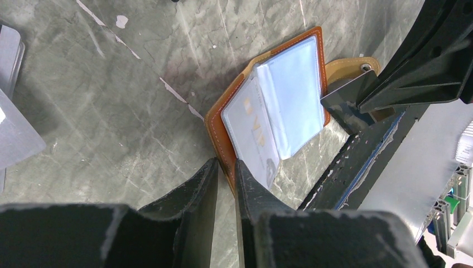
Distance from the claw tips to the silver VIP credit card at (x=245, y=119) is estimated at 42 mm.
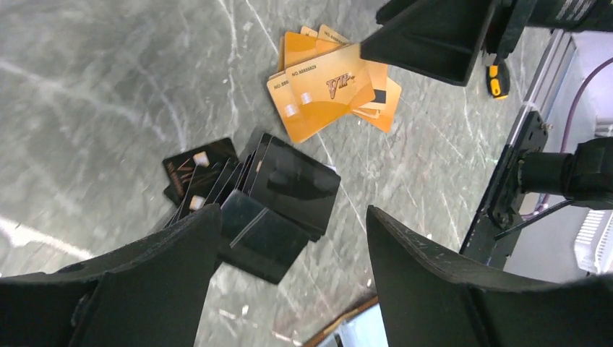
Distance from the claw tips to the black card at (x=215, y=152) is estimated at 113 mm.
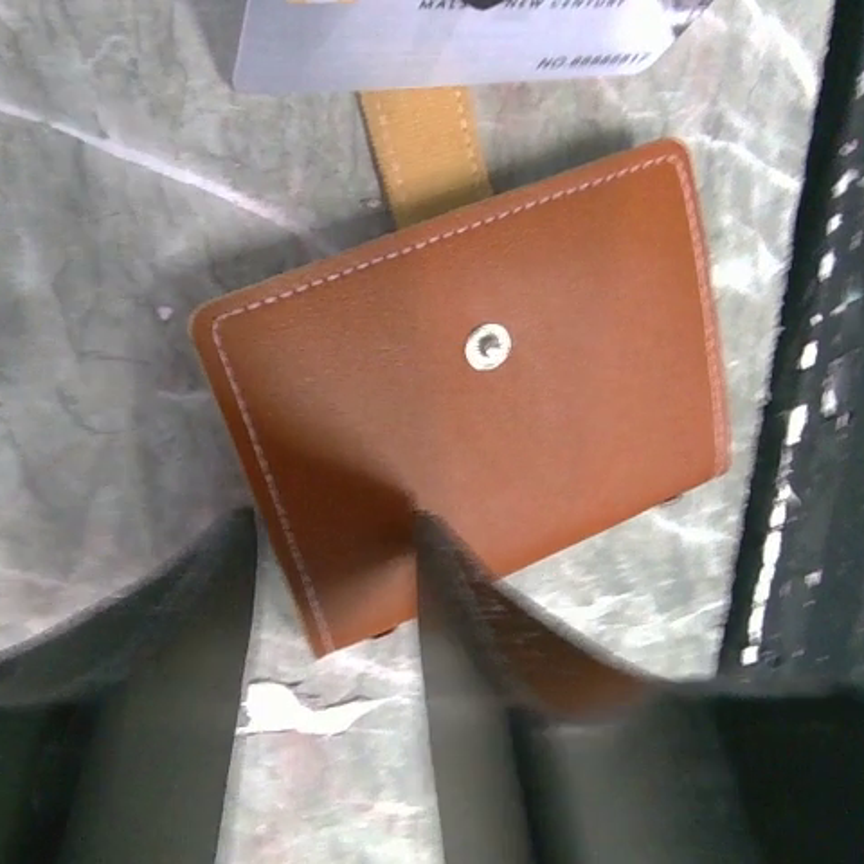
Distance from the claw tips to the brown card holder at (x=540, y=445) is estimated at 45 mm.
